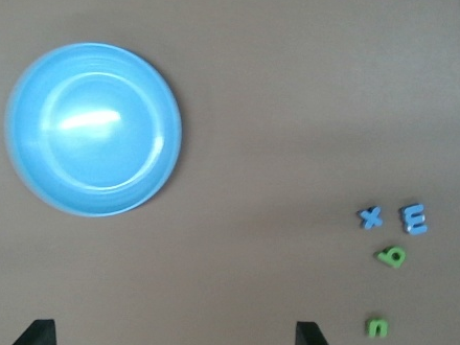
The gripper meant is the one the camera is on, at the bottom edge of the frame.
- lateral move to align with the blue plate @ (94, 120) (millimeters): 117 left
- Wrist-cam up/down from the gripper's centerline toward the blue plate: up
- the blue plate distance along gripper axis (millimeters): 331
